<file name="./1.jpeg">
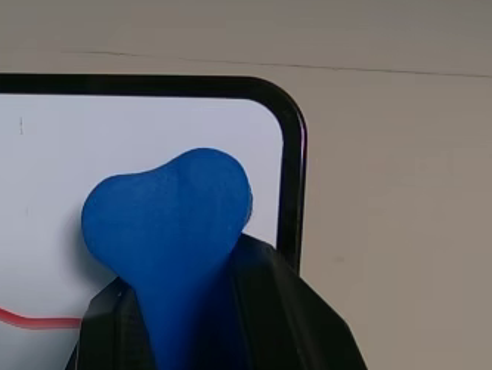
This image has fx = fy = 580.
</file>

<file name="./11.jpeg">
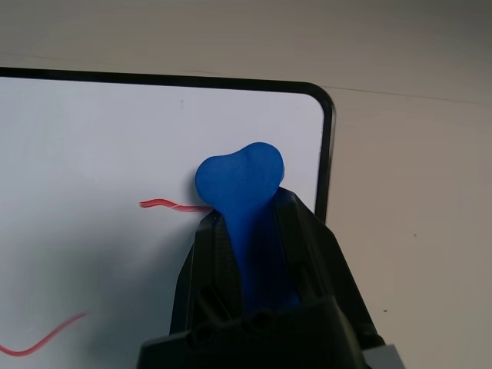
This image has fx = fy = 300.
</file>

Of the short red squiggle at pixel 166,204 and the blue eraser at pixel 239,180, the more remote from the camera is the short red squiggle.
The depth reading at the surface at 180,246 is 0.156 metres.
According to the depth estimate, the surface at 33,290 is 0.153 metres from the camera.
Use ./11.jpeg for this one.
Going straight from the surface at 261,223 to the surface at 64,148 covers 0.104 metres.
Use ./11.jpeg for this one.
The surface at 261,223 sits 0.127 metres from the camera.
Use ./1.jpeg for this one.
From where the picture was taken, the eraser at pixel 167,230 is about 0.125 metres away.
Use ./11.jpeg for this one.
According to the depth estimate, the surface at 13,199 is 0.150 metres from the camera.
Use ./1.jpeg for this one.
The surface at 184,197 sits 0.127 metres from the camera.
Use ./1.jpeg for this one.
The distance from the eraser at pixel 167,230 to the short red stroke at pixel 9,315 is 0.060 metres.
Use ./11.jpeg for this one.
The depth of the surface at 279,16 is 0.154 metres.
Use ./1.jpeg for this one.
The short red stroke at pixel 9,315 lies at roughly 0.151 metres from the camera.
